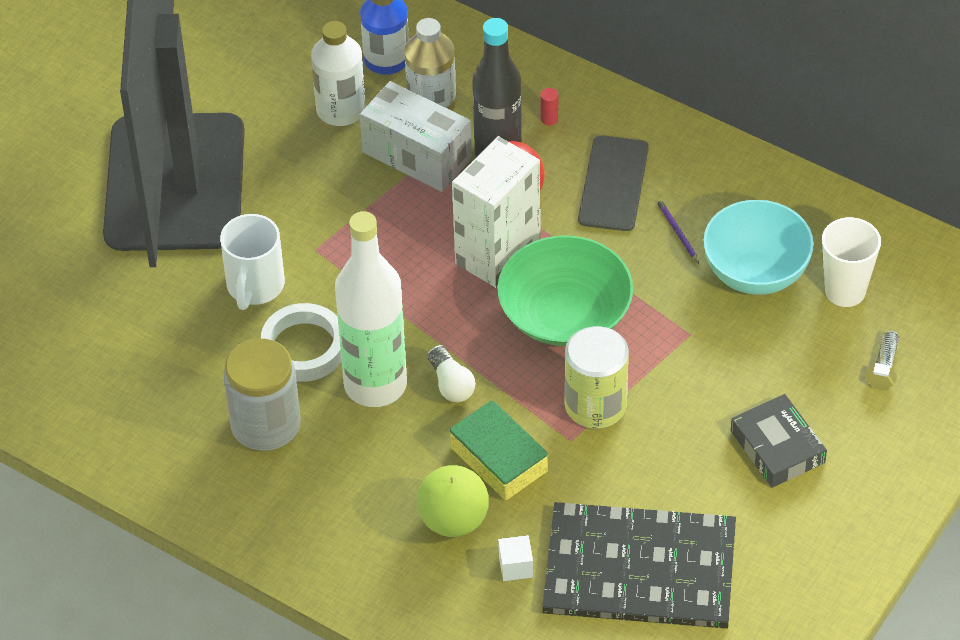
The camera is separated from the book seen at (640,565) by 3.50 meters.
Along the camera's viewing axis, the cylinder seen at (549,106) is 3.90 meters out.
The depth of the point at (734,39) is 4.03 meters.
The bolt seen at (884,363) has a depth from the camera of 3.65 meters.
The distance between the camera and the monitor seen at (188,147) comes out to 3.78 meters.
